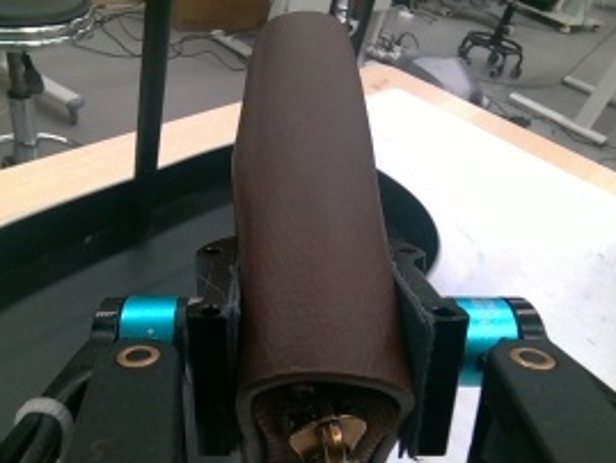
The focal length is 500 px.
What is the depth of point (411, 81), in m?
0.611
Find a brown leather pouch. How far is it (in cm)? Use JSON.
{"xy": [324, 367], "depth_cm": 7.8}
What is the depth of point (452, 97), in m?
0.590
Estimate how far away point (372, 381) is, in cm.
8.0
